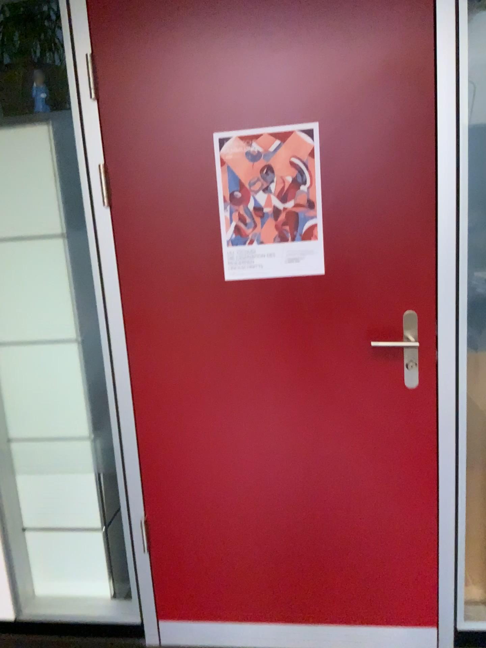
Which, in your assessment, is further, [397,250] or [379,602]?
[379,602]

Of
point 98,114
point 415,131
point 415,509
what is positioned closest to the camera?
point 415,131

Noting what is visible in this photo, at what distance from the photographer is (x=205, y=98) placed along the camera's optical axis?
60.2 inches

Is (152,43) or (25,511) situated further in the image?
(25,511)

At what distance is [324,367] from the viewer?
163 centimetres

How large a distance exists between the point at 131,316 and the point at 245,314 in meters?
0.36

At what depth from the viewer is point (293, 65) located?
4.86 feet

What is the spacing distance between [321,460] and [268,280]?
23.1 inches

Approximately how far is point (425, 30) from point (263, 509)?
147cm

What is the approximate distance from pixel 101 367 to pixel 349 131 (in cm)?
108

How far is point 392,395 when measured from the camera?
1.62m

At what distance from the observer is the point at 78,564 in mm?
2020

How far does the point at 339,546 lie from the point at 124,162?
4.49 ft

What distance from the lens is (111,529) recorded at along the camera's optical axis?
6.59 ft

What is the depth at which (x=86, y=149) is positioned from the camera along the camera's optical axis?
1.59 m

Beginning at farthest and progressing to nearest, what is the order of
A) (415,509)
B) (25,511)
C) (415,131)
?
(25,511) → (415,509) → (415,131)

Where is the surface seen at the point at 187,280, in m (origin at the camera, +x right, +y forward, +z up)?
(-0.17, 1.64, 0.11)

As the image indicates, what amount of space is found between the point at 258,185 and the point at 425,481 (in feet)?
3.36

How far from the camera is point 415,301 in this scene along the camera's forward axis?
1.56 metres

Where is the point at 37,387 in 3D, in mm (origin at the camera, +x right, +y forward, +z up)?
(-712, 1891, -246)

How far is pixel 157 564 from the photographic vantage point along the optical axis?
1.83 meters

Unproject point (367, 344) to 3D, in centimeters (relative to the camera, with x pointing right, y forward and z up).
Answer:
(37, 160, -8)

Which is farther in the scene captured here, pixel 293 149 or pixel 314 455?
pixel 314 455
